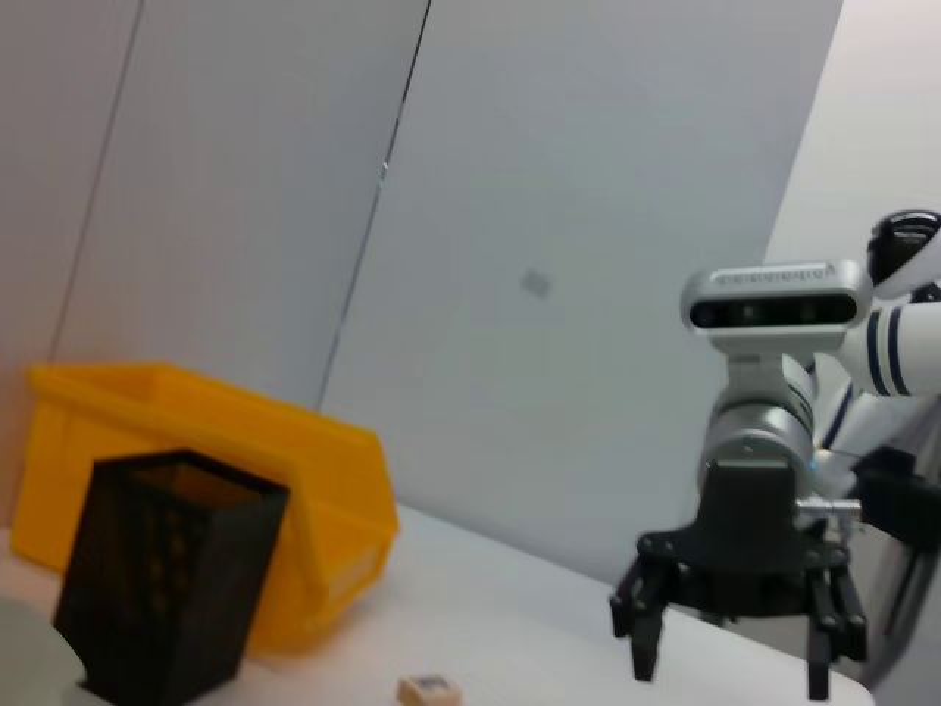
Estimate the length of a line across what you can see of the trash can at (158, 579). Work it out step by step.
Real span ~ 9.9 cm
Edges: (71, 557), (256, 605)
Apparent span = sqrt((256 - 71)**2 + (605 - 557)**2) = 191 px
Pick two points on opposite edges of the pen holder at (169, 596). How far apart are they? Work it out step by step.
Real span ~ 9.9 cm
Edges: (71, 557), (256, 606)
Apparent span = sqrt((256 - 71)**2 + (606 - 557)**2) = 191 px
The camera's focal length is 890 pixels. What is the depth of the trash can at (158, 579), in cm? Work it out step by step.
Distance = focal length * real span / apparent span = 890 * 9.9 / 191 = 46.1 cm
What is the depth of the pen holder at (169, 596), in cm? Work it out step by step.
Distance = focal length * real span / apparent span = 890 * 9.9 / 191 = 46.1 cm
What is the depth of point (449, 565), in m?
0.825
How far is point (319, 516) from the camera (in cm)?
66.0
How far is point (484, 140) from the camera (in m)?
0.951
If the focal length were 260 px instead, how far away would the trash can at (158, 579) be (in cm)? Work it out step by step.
Distance = focal length * real span / apparent span = 260 * 9.9 / 191 = 13.5 cm
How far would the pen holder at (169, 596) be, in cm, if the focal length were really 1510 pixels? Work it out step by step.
Distance = focal length * real span / apparent span = 1510 * 9.9 / 191 = 78.3 cm
